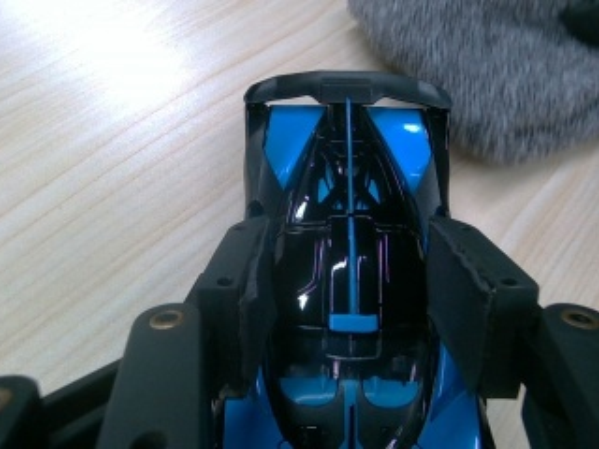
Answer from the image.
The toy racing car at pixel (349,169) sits 4.2 inches from the camera.
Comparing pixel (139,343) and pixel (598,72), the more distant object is pixel (598,72).
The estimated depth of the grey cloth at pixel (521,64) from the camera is 6.1 inches.
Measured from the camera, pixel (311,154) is 4.5 inches away.
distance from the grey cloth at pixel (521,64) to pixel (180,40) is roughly 6.1 inches
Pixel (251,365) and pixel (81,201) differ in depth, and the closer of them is pixel (251,365).
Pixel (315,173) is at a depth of 4.3 inches.
